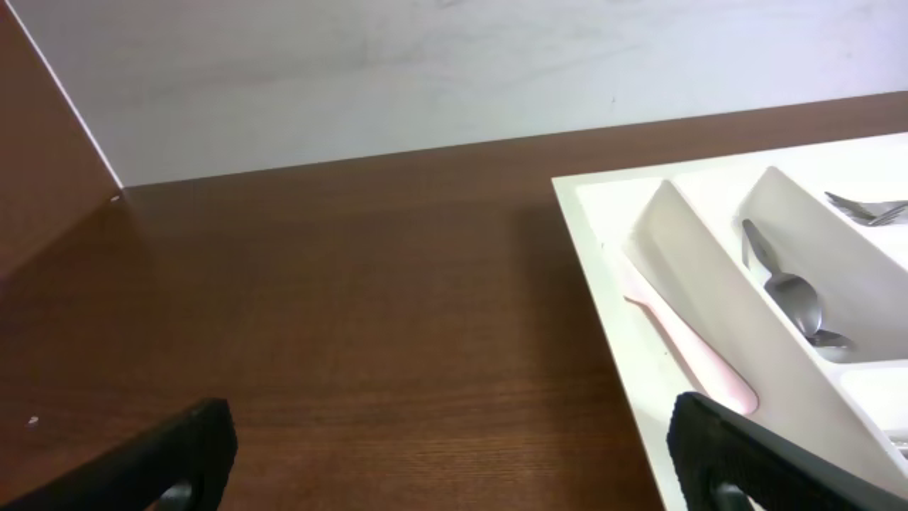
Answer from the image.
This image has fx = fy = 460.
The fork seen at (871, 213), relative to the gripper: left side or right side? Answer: right
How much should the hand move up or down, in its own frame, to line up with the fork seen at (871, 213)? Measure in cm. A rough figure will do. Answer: 6 down
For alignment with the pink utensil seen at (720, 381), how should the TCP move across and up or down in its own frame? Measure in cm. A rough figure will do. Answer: 16 to the right, then 11 down
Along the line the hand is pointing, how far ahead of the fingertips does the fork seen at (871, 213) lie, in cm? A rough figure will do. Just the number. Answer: 27
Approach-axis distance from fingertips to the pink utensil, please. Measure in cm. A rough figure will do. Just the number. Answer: 14
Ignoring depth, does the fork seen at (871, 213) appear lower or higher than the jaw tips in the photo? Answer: higher
